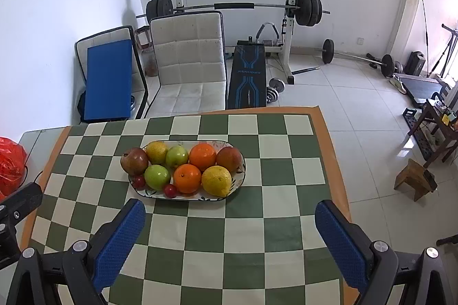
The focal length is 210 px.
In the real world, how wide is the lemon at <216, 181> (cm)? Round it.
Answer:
Maybe 7 cm.
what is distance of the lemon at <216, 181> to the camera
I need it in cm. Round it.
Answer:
Somewhere near 41 cm.
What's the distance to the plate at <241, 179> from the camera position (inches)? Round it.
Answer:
Its depth is about 18 in.
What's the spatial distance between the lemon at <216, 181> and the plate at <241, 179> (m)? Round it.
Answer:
About 0.06 m.
